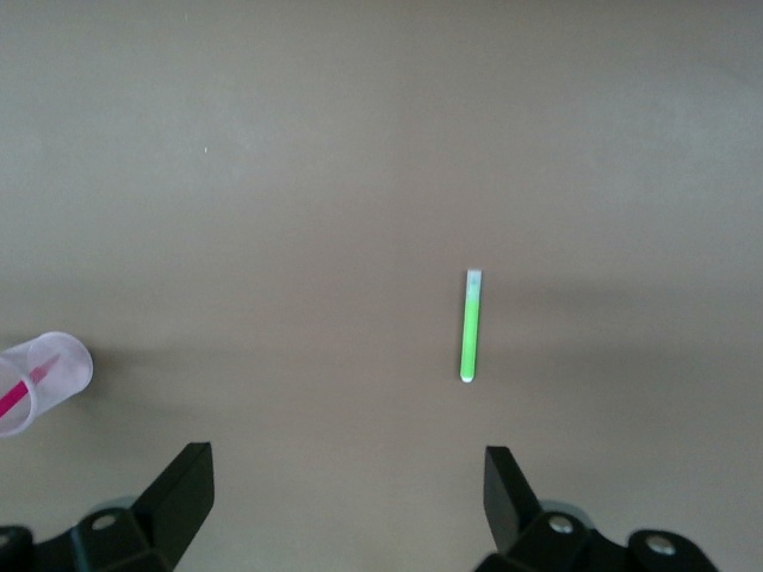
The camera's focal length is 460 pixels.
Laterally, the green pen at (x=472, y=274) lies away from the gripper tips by 0.115 metres to the right.
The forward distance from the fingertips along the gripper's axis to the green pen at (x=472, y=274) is 0.368 metres.
